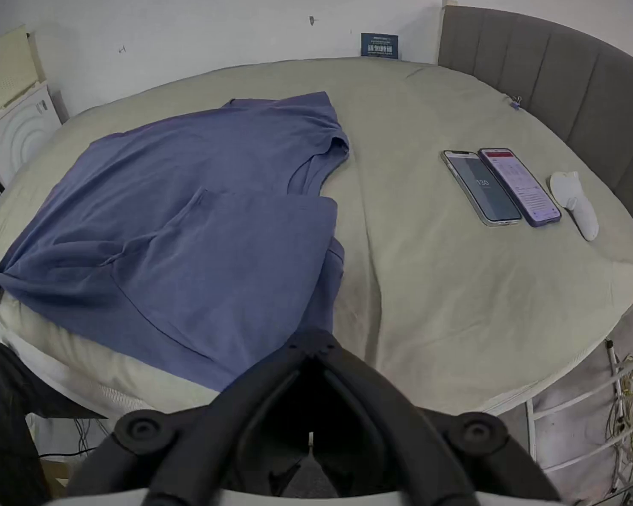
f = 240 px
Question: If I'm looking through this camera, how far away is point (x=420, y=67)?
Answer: 26.3 in

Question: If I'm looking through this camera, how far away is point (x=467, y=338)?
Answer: 6.8 in

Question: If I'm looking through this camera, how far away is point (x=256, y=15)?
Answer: 26.4 in

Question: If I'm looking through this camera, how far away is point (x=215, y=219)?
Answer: 9.7 in

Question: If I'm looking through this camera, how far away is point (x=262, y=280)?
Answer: 7.7 in

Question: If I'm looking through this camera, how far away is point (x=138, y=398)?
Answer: 6.0 in

